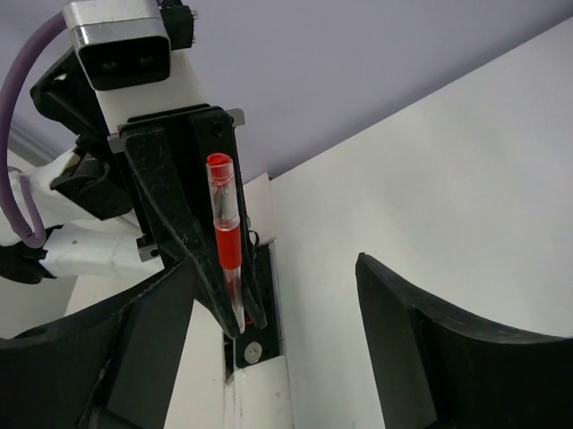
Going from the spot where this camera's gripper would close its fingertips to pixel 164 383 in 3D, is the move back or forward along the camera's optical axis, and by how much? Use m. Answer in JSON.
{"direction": "back", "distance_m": 0.041}

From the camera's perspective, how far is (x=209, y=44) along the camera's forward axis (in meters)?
0.553

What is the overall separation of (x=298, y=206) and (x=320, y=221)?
6.4cm

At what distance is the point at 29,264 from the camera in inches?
17.86

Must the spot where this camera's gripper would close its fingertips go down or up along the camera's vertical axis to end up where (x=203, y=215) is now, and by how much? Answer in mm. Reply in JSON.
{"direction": "up", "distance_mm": 20}

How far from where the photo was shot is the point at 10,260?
0.444 m

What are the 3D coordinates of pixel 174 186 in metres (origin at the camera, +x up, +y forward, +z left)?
(0.017, 0.190, 0.061)

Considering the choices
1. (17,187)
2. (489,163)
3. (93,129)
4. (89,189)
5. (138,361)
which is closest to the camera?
(138,361)

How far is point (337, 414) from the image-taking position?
1.318 feet

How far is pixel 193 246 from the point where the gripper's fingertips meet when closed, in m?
0.061

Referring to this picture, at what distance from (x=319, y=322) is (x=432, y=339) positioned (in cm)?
42.9

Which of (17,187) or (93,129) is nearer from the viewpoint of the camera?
(93,129)

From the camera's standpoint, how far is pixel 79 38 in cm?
16.0

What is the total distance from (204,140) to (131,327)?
13.1 cm

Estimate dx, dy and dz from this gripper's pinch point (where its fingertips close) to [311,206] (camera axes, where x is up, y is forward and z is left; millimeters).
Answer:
(37, 468, -45)

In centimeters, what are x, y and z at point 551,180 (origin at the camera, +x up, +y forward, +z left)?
(4.5, 42.5, -32.0)

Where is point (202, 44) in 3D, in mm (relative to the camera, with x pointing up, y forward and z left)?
(272, 552, 134)

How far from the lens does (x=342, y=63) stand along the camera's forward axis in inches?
23.23

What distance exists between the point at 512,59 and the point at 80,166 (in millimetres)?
642

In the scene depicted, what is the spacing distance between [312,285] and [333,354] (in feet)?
0.356

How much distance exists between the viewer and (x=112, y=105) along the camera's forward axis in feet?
0.632

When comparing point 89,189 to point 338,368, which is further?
point 338,368

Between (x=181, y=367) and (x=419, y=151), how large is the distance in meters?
0.513

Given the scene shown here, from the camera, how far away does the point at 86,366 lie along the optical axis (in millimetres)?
68

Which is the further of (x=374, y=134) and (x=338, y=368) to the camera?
(x=374, y=134)

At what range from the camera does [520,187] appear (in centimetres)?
44.0

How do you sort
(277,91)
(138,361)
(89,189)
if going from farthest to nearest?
(277,91) → (89,189) → (138,361)
